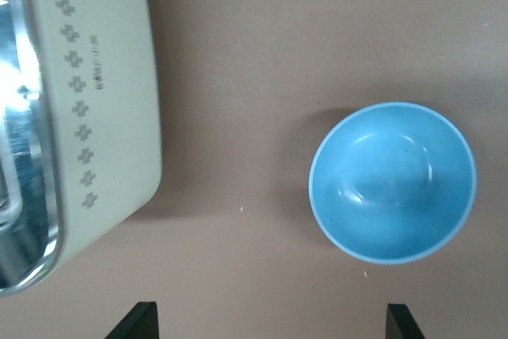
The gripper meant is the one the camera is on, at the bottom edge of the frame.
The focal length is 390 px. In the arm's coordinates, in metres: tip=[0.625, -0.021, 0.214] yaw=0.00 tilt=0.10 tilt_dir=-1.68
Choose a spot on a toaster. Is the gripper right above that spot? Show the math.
Toaster: pixel (67, 155)
Where the gripper would land: (287, 204)
Gap right in the picture: about -0.108 m
Gap up in the picture: about 0.070 m
Picture right, in the arm's axes = (cos(yaw), sin(yaw)) = (cos(0.00), sin(0.00)) = (1.000, 0.000)
Picture up, in the arm's axes = (-sin(yaw), cos(yaw)) = (0.000, 1.000)
Move = gap right * picture right + gap up * picture up = -0.108 * (1.000, 0.000) + 0.070 * (0.000, 1.000) = (-0.108, 0.070) m
Goal = tip + move = (0.625, -0.021) + (-0.108, 0.070) = (0.517, 0.049) m
Length of the move = sqrt((-0.108)^2 + 0.070^2) = 0.129 m
Lined up (within 0.02 m)? 0.129 >= 0.02, so no
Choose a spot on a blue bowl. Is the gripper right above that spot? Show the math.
Blue bowl: pixel (394, 180)
Where the gripper would land: (287, 204)
Gap right in the picture: about 0.099 m
Gap up in the picture: about 0.024 m
Picture right, in the arm's axes = (cos(yaw), sin(yaw)) = (cos(0.00), sin(0.00)) = (1.000, 0.000)
Picture up, in the arm's axes = (-sin(yaw), cos(yaw)) = (0.000, 1.000)
Move = gap right * picture right + gap up * picture up = 0.099 * (1.000, 0.000) + 0.024 * (0.000, 1.000) = (0.099, 0.024) m
Goal = tip + move = (0.625, -0.021) + (0.099, 0.024) = (0.724, 0.003) m
Length of the move = sqrt(0.099^2 + 0.024^2) = 0.102 m
Lined up (within 0.02 m)? 0.102 >= 0.02, so no
